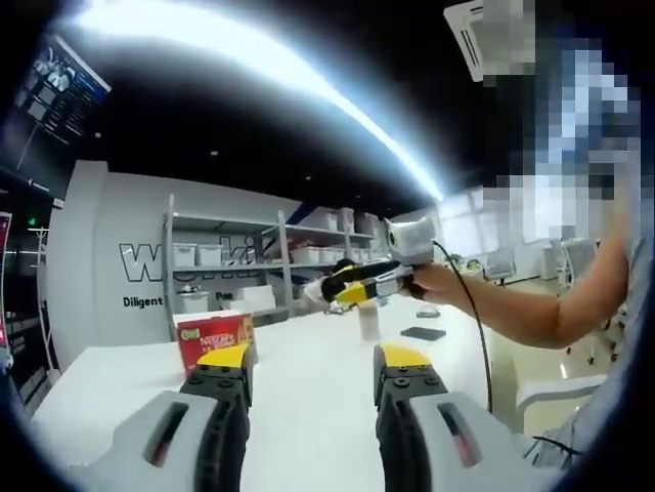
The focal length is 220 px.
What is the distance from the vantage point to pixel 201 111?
156.7 centimetres

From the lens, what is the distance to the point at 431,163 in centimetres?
326.4

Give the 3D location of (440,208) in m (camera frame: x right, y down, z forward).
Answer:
(3.140, -1.063, 4.989)

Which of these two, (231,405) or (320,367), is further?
(320,367)

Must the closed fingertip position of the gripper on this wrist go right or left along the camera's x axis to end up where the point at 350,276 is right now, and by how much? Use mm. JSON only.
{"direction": "right", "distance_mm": 58}

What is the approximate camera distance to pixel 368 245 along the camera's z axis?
489.8 cm

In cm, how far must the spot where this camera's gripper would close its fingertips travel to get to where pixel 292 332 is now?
98.1

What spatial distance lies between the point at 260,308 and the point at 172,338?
124.3 cm

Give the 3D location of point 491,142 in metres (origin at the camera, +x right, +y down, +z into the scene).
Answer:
(2.855, -1.770, 2.430)

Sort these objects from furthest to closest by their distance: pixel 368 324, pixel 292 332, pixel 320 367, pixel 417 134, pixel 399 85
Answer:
pixel 417 134 → pixel 399 85 → pixel 292 332 → pixel 368 324 → pixel 320 367

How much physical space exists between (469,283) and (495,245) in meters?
5.35

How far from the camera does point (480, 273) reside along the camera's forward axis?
2.81 metres

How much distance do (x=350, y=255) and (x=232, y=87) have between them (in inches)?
131.33

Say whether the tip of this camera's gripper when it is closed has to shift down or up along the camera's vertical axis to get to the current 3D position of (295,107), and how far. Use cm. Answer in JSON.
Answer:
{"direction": "up", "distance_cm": 151.1}

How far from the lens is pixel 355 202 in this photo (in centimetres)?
473.8

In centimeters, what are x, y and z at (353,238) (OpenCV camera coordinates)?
(67.0, -22.3, 440.1)

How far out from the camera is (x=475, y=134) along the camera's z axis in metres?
2.31

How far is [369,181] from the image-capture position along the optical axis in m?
3.89

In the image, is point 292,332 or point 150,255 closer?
point 292,332

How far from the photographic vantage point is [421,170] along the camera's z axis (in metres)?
3.49

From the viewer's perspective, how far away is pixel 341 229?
4.14 metres

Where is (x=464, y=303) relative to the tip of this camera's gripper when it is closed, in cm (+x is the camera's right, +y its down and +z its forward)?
(22.4, 3.4, 15.0)

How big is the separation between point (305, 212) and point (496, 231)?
14.895 feet

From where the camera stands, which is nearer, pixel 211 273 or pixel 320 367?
pixel 320 367

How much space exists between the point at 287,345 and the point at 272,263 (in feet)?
6.47

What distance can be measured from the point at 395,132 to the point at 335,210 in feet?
7.55

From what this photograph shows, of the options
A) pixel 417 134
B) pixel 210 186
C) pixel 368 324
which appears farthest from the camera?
pixel 210 186
